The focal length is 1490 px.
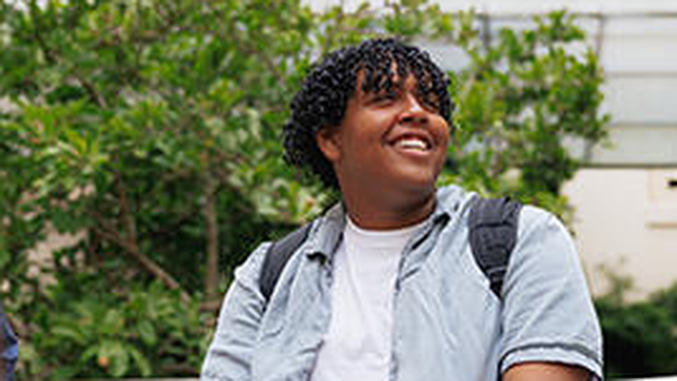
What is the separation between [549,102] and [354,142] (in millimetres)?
3629

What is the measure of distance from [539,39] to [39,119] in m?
2.70

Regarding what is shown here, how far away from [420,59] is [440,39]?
4.11 metres

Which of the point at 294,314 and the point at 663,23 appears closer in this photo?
the point at 294,314

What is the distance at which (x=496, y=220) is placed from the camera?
375 cm

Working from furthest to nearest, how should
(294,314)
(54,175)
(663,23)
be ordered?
(663,23) → (54,175) → (294,314)

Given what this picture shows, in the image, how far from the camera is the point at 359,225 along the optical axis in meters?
4.02

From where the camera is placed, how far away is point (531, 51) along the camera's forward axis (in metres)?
7.68

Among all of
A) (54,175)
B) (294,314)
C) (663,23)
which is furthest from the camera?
(663,23)

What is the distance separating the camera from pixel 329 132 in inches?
164

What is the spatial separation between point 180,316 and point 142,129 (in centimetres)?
87

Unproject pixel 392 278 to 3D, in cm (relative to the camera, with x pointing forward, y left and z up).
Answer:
(381, -14, -23)

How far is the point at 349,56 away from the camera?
4135mm

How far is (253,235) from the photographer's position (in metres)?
7.16

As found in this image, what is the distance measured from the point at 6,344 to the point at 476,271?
122cm

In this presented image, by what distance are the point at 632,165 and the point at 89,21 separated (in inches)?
206

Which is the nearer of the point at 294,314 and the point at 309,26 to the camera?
the point at 294,314

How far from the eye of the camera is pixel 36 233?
7040 mm

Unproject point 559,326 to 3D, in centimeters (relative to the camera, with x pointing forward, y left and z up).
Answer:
(341, -51, -31)

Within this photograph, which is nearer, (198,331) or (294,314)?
(294,314)

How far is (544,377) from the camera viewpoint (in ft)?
11.0

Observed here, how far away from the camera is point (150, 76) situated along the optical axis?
711 cm

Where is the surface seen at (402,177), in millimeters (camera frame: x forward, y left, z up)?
(3856, -167, 33)
